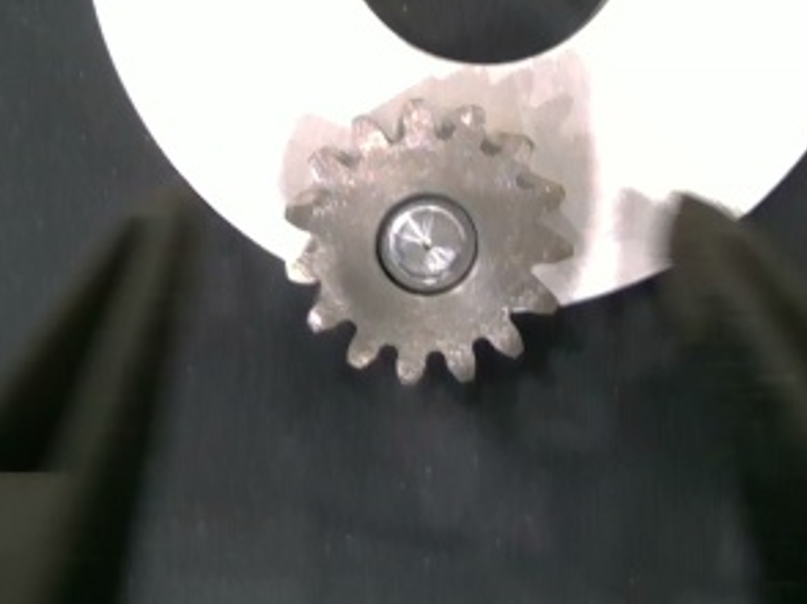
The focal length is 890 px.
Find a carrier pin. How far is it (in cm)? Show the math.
Pixel: (426, 242)
Edge pixels: (377, 245), (476, 245)
Size in the image = 476 - 377 = 99 px
Actual size: about 1.4 cm
Depth = focal length * actual size / size in the image = 890 * 1.4 / 99 = 12.6 cm
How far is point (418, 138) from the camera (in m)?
0.124
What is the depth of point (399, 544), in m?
0.176
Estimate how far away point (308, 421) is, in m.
0.172
